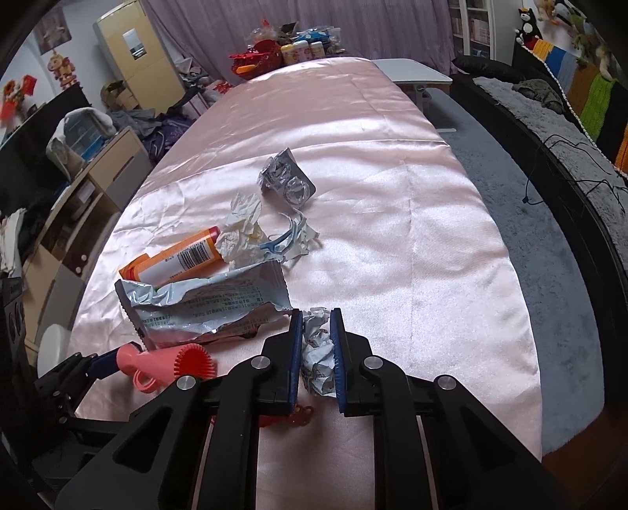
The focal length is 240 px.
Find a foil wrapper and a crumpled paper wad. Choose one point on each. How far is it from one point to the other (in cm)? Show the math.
Foil wrapper: pixel (287, 181), depth ≈ 19.7 cm
Crumpled paper wad: pixel (318, 349), depth ≈ 10.2 cm
Gap across the image ≈ 10.9 cm
Depth gap = 19.7 - 10.2 = 9.5 cm
Straight-line distance = √(gap across the image² + depth gap²) = √(10.9² + 9.5²) = 14.5 cm
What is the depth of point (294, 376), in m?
0.076
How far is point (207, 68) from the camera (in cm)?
161.6
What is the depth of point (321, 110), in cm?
34.1
